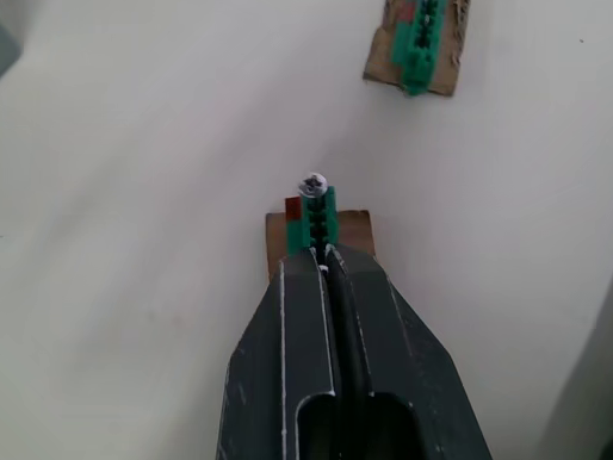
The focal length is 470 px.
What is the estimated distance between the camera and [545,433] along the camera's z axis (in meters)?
0.102

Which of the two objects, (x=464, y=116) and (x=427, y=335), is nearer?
(x=427, y=335)

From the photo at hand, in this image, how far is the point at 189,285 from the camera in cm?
11.6

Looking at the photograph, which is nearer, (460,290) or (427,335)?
(427,335)

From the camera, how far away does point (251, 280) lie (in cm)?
11.6

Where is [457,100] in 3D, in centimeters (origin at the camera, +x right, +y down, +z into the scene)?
(4.3, -3.7, 13.2)

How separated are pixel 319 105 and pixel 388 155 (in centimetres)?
2.5

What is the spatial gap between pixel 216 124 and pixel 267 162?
0.020 meters

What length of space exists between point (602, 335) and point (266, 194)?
0.088 m

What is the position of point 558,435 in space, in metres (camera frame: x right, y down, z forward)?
(0.055, 0.045, 0.102)

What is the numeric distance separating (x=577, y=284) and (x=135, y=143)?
0.401 feet

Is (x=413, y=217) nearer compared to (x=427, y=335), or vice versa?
(x=427, y=335)

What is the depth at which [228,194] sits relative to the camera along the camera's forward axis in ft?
0.408

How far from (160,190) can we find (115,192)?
0.013 meters

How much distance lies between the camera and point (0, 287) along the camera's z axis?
0.389 feet

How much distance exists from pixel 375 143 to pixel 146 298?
7.3 cm

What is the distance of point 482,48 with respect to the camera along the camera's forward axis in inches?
5.36

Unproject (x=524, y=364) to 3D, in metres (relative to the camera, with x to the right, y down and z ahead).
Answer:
(0.050, 0.031, 0.107)

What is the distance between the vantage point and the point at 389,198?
12.1 centimetres

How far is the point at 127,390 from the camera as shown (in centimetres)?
10.9

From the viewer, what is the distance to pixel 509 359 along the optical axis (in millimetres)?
107
